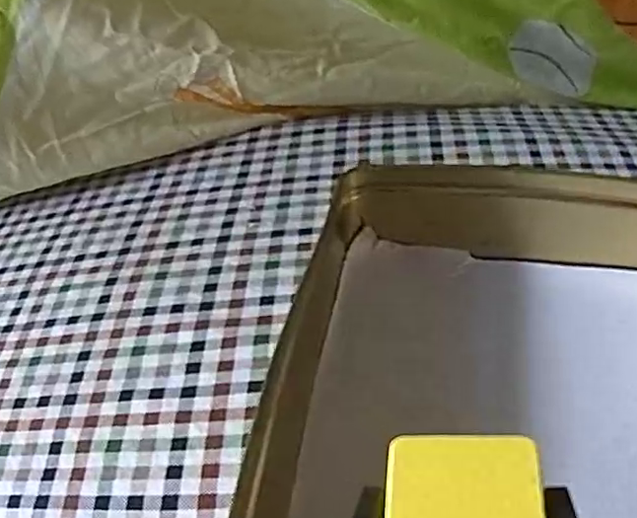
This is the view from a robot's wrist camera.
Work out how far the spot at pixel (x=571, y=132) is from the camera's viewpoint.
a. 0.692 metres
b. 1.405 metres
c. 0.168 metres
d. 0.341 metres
d.

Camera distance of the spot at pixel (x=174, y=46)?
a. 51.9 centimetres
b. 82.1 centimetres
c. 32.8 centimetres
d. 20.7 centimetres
c.

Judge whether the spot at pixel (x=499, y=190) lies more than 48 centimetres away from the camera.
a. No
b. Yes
a.

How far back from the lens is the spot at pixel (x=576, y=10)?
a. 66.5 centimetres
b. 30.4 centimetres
b.

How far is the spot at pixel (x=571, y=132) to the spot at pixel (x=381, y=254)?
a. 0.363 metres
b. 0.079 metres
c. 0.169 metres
c.

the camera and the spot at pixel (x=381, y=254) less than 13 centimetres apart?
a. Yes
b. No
b.

